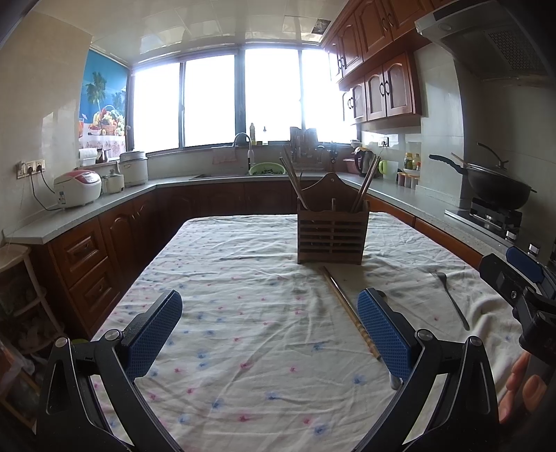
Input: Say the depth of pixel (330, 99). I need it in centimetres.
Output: 200.4
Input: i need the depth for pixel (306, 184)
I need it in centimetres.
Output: 156.7
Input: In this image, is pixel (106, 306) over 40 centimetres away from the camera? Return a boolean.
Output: True
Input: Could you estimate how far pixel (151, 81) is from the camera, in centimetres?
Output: 182.6
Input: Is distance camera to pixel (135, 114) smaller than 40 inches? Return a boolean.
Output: False
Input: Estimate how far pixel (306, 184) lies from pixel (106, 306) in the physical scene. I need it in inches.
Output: 60.9
